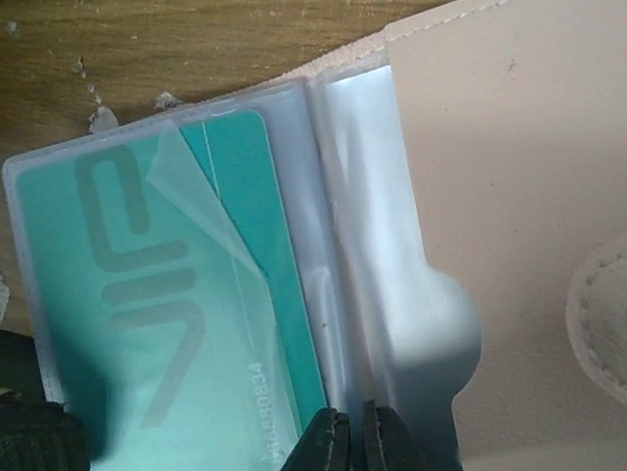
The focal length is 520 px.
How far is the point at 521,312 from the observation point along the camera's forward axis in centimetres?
7.7

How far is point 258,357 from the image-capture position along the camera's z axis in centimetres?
9.8

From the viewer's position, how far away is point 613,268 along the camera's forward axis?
0.231 ft

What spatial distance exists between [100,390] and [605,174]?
0.103m

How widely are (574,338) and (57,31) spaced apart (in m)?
0.137

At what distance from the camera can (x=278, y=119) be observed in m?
0.097

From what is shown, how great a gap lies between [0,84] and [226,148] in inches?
3.35

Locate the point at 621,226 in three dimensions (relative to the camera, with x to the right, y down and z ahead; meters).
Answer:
(0.045, -0.001, 0.072)

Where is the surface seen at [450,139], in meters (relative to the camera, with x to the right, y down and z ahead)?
(0.022, -0.015, 0.082)

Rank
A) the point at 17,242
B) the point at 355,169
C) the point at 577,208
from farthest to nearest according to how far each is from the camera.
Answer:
the point at 17,242
the point at 355,169
the point at 577,208

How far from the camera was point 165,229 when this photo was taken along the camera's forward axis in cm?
10.3

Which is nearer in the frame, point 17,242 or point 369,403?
point 369,403

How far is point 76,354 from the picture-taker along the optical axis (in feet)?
0.365

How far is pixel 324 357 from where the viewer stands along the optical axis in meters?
0.095

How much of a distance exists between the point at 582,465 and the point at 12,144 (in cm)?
15.1

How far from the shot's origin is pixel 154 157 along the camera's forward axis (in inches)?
4.06

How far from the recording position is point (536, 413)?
7.6 cm

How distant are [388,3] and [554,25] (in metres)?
0.032

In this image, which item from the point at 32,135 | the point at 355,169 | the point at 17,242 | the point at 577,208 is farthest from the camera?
the point at 32,135

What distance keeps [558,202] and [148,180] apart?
0.074m

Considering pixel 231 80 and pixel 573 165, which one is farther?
pixel 231 80

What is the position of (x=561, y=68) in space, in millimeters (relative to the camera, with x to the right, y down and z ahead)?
(37, -25, 76)

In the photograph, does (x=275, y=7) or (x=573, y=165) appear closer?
(x=573, y=165)
